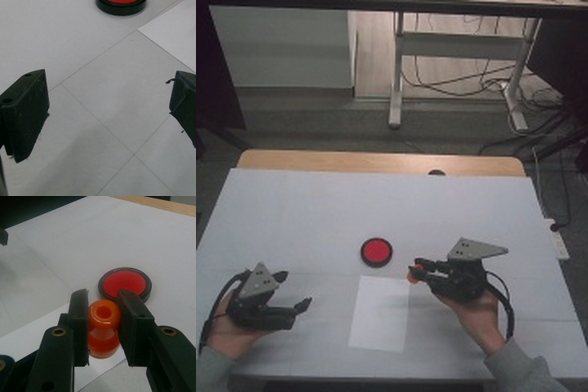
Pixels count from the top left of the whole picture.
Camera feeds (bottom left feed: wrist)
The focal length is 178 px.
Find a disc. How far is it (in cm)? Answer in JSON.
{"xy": [124, 283], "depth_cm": 23.4}
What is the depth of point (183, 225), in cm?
33.9
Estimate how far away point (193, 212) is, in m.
0.41
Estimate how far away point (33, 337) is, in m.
0.21
